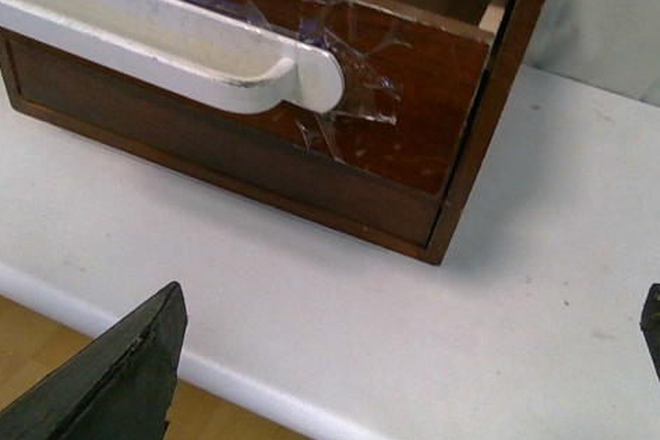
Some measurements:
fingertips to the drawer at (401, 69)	136 millimeters.
